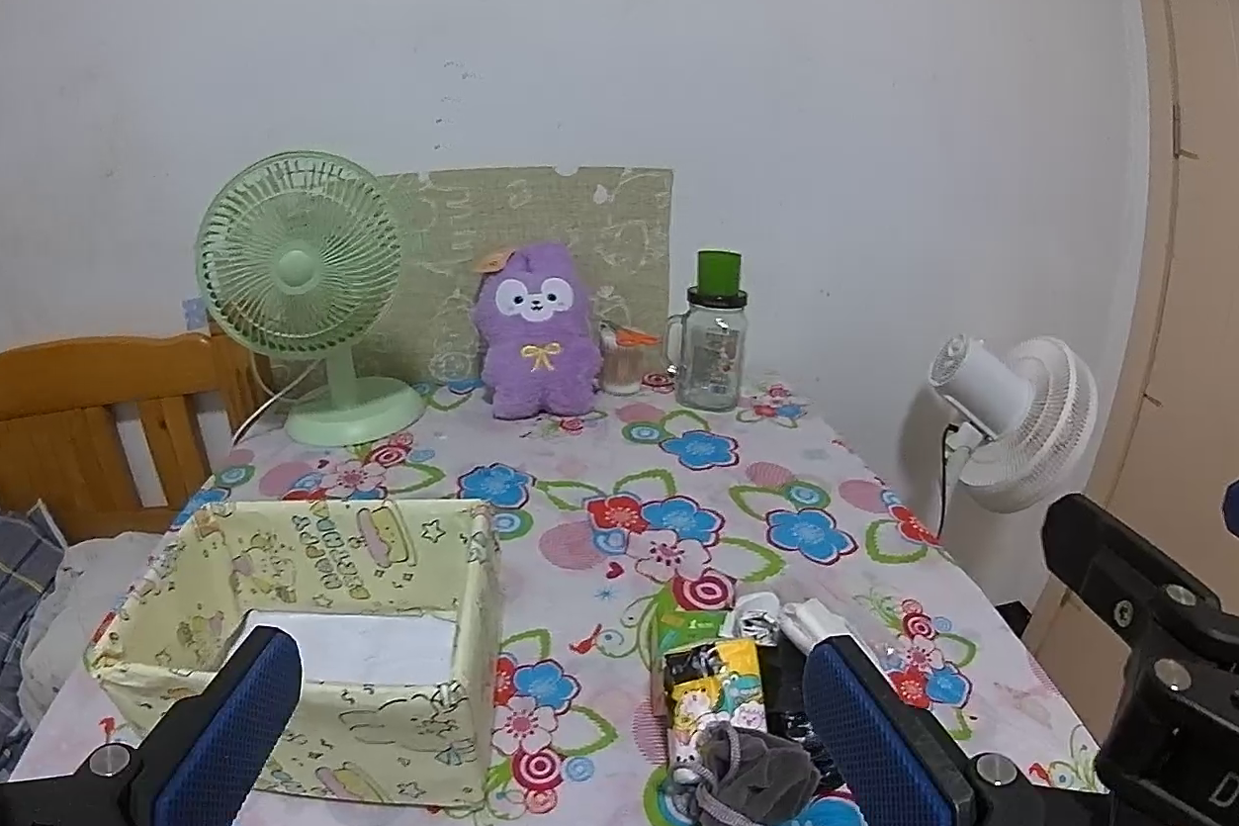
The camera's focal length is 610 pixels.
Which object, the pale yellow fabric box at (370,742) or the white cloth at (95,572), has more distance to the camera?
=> The white cloth.
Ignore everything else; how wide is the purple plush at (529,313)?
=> 5 inches.
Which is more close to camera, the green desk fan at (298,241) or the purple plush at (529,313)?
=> The green desk fan.
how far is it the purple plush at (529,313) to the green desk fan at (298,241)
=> 11 inches.
